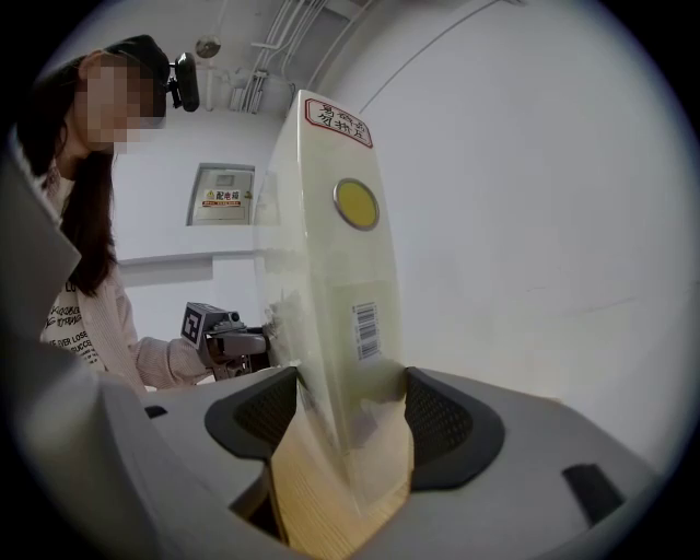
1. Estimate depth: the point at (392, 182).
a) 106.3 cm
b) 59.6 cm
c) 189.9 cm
b
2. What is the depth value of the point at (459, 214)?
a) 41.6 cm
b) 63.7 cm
a
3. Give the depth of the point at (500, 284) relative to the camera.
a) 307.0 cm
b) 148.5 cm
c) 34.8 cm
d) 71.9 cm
c
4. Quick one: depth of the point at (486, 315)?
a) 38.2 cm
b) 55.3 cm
a
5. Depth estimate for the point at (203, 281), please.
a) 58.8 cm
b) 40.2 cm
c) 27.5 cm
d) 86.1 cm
d
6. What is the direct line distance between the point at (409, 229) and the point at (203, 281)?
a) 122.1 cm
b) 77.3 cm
a
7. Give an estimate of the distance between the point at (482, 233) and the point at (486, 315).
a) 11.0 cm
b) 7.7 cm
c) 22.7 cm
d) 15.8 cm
c
